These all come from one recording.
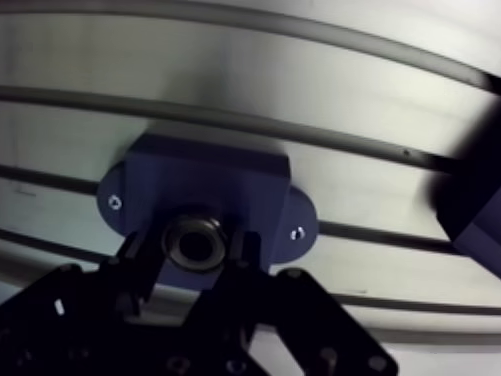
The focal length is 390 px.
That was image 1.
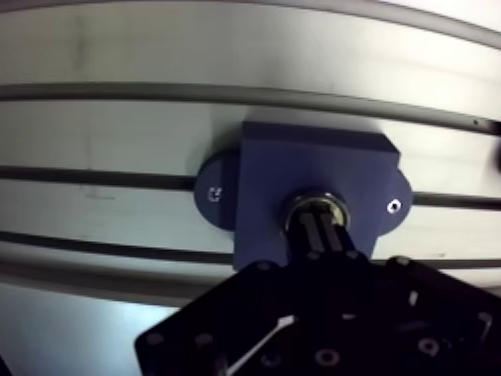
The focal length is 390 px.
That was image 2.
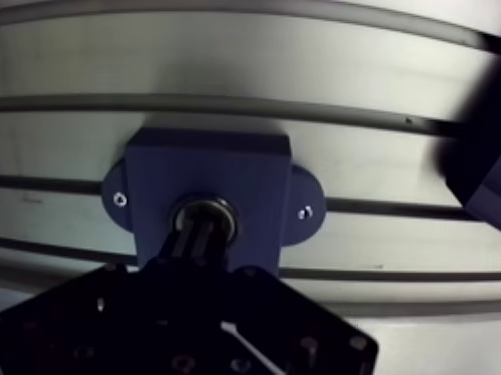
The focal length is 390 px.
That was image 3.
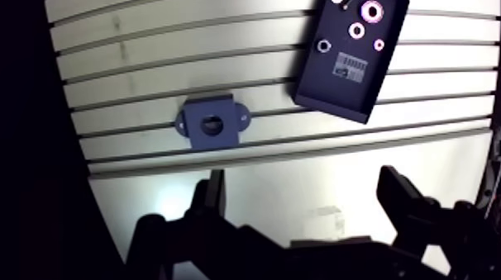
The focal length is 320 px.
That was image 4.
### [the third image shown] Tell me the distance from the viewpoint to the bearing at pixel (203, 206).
The depth is 6.8 in.

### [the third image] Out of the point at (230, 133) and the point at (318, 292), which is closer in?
The point at (230, 133) is closer to the camera.

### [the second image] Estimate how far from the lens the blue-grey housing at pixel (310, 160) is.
Estimated at 6.7 in.

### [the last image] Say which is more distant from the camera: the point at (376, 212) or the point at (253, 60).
I think the point at (376, 212).

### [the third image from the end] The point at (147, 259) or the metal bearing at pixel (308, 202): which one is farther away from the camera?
The point at (147, 259) is the more distant one.

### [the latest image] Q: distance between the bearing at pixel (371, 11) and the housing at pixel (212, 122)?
About 11.8 in apart.

